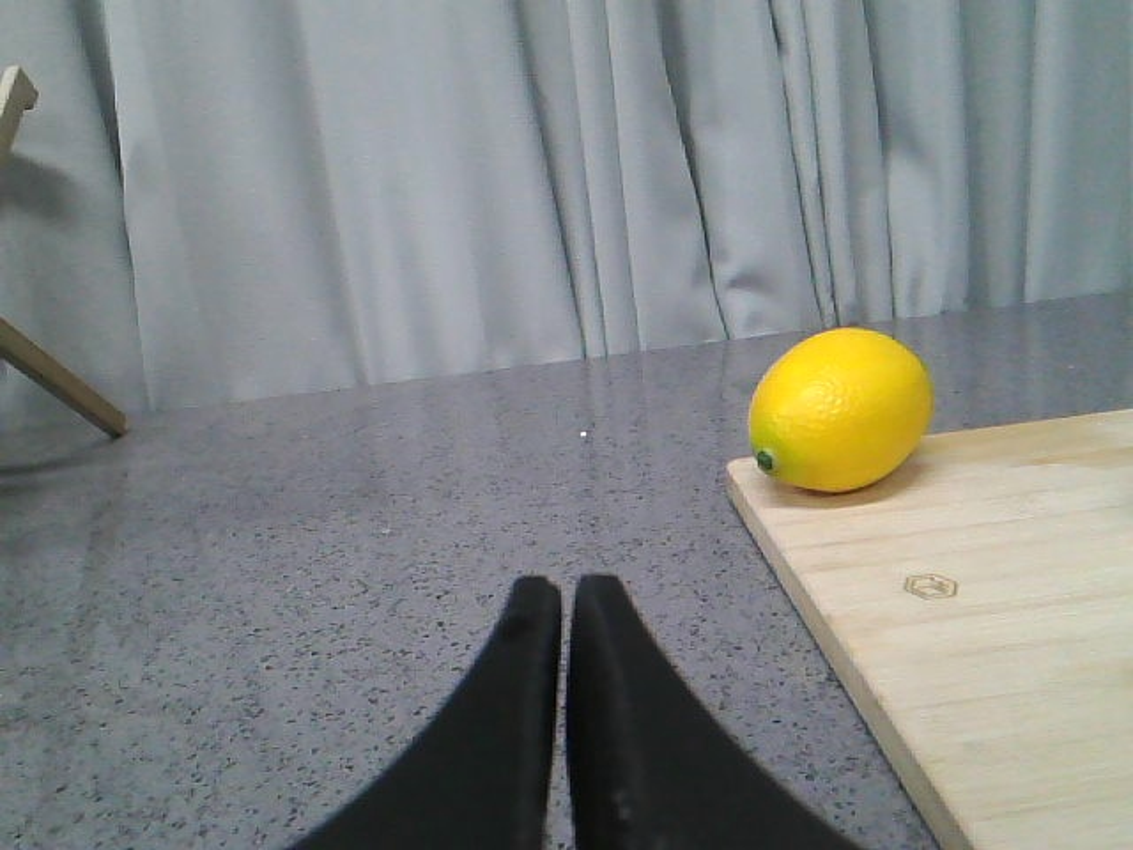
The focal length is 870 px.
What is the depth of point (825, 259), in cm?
72.5
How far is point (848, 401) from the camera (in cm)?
35.2
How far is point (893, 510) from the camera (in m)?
0.358
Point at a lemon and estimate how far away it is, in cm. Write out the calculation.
Pixel: (841, 408)
Edge pixels: (749, 410), (933, 410)
Size in pixels = 933 − 749 = 184 px
Physical size ≈ 7.7 cm
Distance = focal length × physical size / size in pixels = 870 × 7.7 / 184 = 36.4 cm
